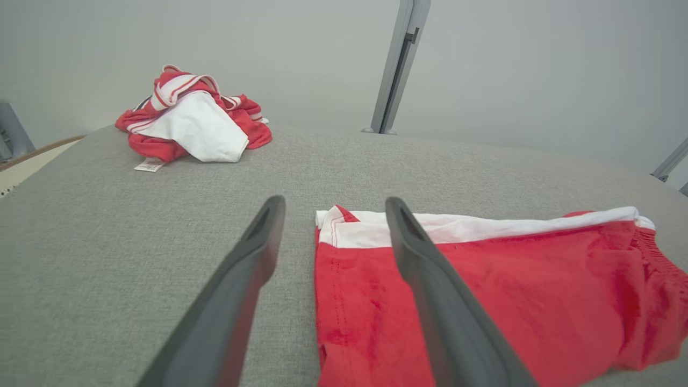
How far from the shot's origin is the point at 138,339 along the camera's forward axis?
0.162 m

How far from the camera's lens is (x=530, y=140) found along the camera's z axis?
2.594ft

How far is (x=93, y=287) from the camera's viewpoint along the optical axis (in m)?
0.182

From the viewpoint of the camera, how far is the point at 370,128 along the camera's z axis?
0.750 meters

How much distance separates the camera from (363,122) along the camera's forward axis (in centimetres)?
73.5

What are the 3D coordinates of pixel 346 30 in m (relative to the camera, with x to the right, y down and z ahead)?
(0.009, -0.353, 0.592)

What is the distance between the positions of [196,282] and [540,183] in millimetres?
445

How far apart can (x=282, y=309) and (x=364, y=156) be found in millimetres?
236

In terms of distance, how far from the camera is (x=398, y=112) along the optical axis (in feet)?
2.396

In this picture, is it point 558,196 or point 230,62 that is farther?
point 230,62

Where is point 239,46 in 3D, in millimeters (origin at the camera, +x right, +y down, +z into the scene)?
(-236, -322, 599)

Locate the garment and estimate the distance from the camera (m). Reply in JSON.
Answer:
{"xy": [484, 285], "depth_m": 0.180}

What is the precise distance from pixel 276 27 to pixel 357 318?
62.2cm

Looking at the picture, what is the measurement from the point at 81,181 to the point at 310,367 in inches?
11.94

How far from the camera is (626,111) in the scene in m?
0.737

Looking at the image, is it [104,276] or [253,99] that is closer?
[104,276]

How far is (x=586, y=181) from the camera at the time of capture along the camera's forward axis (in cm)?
41.3

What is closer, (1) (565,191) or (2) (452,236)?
(2) (452,236)
